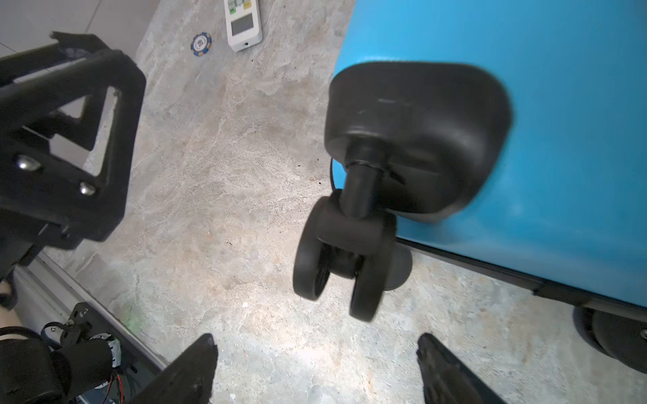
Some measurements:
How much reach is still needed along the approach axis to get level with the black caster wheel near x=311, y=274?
0.9 inches along the approach axis.
